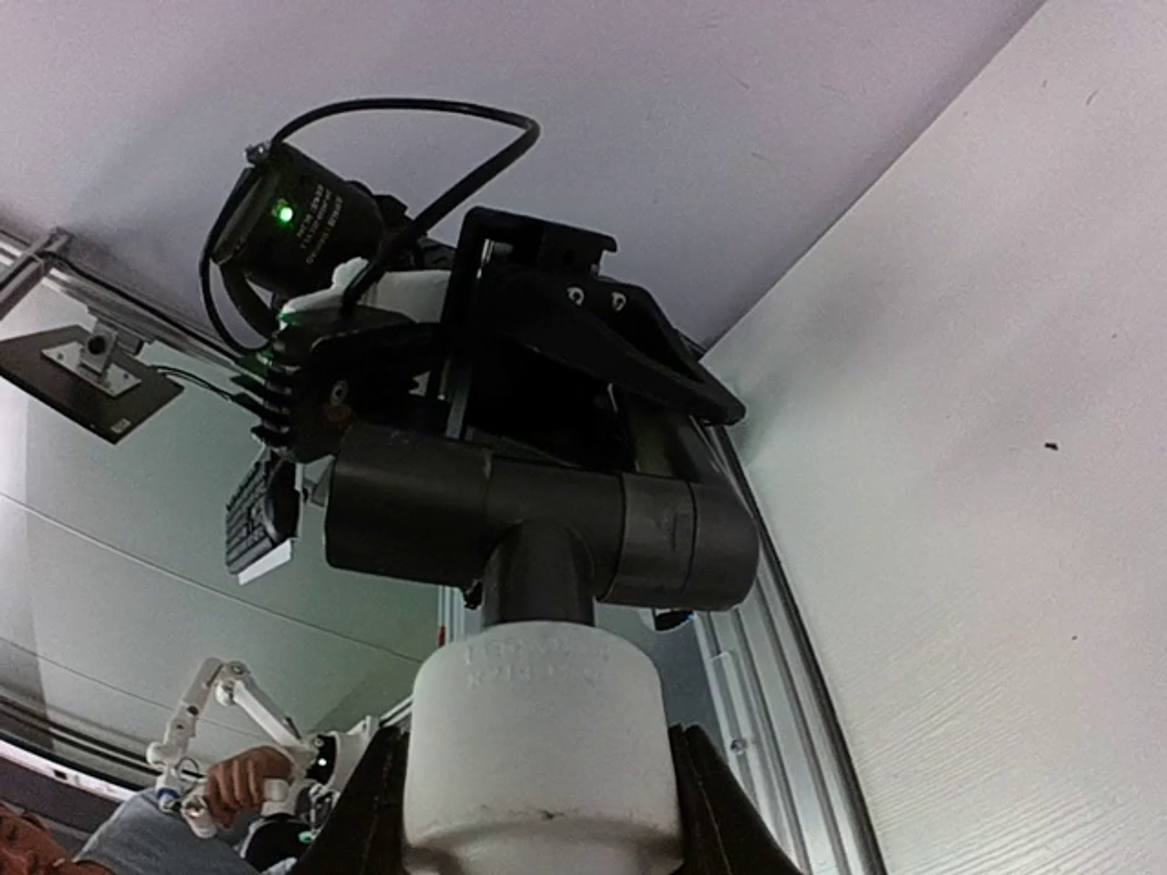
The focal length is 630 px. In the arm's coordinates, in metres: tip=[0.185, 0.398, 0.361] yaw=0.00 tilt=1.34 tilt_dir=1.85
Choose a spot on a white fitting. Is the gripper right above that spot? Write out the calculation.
White fitting: pixel (540, 761)
Where the gripper would land: (583, 753)
Offset right in the picture ≈ 0.019 m (as if seen from straight overhead; perspective puts the point's pixel left of the landing spot)
Offset up in the picture ≈ -0.009 m
Picture right, in the arm's axes = (cos(yaw), sin(yaw)) = (cos(0.00), sin(0.00)) = (1.000, 0.000)
Picture up, in the arm's axes = (-sin(yaw), cos(yaw)) = (0.000, 1.000)
Move = offset right × picture right + offset up × picture up = 0.019 × (1.000, 0.000) + (-0.009) × (0.000, 1.000) = (0.019, -0.009) m
Goal = tip + move = (0.185, 0.398) + (0.019, -0.009) = (0.204, 0.389) m
Distance to move = √(0.019² + (-0.009)²) = 0.021 m
Lined up (within 0.02 m)? 0.021 ≥ 0.02, so no
